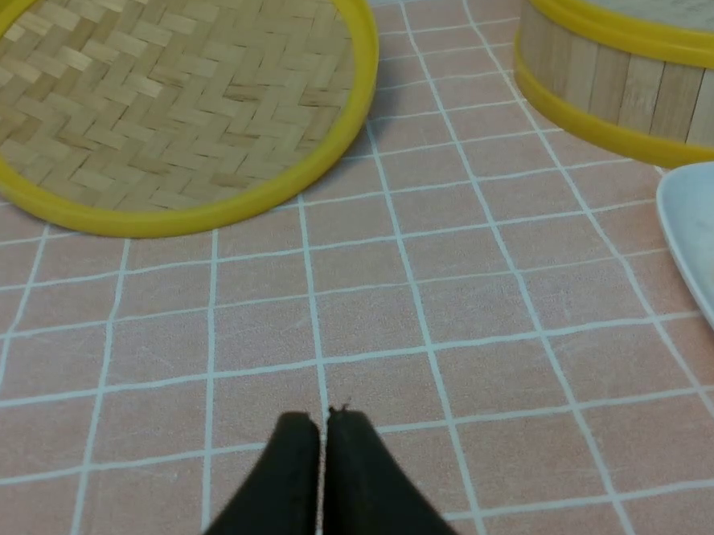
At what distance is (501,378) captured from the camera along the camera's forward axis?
29.5 cm

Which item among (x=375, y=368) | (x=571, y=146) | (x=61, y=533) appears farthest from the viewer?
(x=571, y=146)

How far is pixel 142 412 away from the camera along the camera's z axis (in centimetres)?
29.2

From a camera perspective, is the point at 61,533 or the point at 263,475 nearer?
the point at 263,475

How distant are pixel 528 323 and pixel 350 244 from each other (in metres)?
0.098

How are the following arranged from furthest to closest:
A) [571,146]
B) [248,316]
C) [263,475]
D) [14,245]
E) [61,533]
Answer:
[571,146], [14,245], [248,316], [61,533], [263,475]

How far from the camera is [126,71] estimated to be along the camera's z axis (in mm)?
467

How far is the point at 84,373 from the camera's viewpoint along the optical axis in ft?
1.020

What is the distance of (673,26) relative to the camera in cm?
36.6

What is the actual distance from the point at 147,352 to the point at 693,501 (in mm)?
220

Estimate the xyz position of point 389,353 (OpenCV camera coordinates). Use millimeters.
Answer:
(14, 36, 309)

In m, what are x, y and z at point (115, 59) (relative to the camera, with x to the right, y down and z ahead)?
(-0.158, -0.136, 0.471)

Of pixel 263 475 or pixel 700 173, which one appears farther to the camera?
pixel 700 173

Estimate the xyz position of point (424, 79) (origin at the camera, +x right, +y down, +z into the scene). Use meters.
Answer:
(0.044, -0.126, 0.494)

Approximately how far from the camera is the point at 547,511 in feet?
0.823

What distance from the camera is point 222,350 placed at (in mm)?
316

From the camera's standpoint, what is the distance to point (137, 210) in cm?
39.0

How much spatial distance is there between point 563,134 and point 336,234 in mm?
152

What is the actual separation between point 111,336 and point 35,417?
4.9 cm

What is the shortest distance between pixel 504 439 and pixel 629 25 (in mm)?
224

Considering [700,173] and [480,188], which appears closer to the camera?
[700,173]

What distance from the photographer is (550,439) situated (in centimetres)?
27.2

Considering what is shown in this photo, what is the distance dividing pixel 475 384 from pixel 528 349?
30 millimetres
